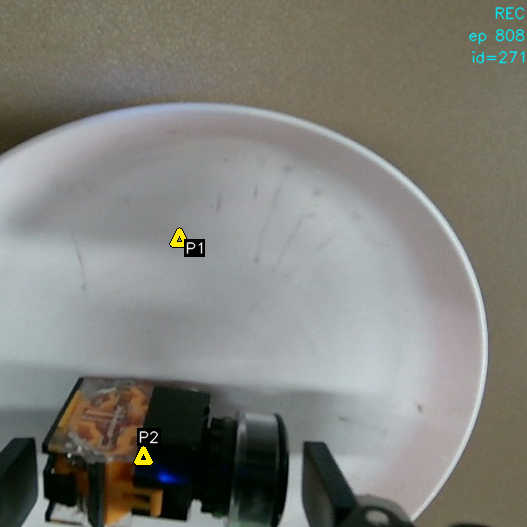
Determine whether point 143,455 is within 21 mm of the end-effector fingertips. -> no
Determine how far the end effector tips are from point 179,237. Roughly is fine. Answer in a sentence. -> I'd put it at 80 mm.
